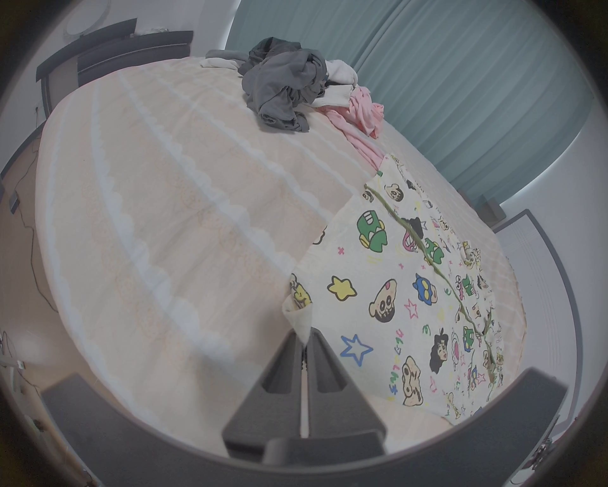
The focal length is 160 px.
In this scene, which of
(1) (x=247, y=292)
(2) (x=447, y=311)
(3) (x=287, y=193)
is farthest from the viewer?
(2) (x=447, y=311)

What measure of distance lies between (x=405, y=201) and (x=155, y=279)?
335 millimetres

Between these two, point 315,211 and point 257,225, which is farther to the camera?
point 315,211

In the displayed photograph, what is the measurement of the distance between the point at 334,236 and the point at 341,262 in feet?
0.089

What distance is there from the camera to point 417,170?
1.659 ft

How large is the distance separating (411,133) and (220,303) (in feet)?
5.309

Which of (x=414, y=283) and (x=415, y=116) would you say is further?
(x=415, y=116)

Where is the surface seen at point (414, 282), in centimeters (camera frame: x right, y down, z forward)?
(13.9, 4.8, 17.7)

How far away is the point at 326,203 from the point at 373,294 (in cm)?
10.8

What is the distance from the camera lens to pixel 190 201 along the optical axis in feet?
0.379

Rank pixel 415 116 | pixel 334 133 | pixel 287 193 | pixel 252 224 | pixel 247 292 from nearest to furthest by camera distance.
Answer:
pixel 247 292, pixel 252 224, pixel 287 193, pixel 334 133, pixel 415 116

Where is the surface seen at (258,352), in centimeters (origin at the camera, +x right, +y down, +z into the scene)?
(-2.8, 6.9, 9.0)

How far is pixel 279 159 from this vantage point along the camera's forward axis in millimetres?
185

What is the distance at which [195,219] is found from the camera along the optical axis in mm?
111

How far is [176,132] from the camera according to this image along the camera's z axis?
0.140 meters

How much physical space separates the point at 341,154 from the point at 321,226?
180 millimetres

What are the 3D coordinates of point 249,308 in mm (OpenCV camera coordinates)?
(-35, 42, 100)

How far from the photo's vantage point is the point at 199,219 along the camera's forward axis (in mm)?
112

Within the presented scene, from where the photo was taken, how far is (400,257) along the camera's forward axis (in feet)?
0.591

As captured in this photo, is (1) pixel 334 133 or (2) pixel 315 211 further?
(1) pixel 334 133

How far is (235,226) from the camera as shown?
0.122 meters

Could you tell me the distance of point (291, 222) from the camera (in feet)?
0.482

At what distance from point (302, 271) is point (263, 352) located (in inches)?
2.55
